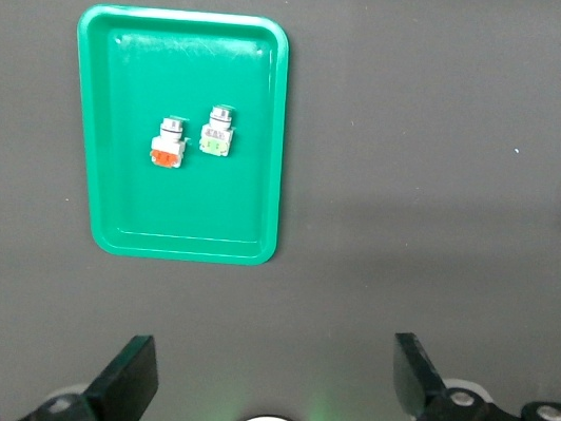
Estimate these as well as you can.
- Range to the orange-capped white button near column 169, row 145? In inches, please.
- The camera sees the orange-capped white button near column 169, row 145 at a depth of 21.8 inches.
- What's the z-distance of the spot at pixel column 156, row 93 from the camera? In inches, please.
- The spot at pixel column 156, row 93 has a depth from the camera of 22.0 inches.
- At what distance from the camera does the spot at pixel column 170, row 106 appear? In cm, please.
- In this image, the depth of the spot at pixel column 170, row 106 is roughly 56.3 centimeters.
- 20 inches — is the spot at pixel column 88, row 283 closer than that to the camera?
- No
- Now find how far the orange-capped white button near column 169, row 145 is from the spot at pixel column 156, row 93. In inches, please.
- distance from the spot at pixel column 156, row 93 to the orange-capped white button near column 169, row 145 is roughly 2.9 inches
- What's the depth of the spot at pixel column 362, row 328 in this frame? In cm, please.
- The spot at pixel column 362, row 328 lies at roughly 64.7 centimeters from the camera.
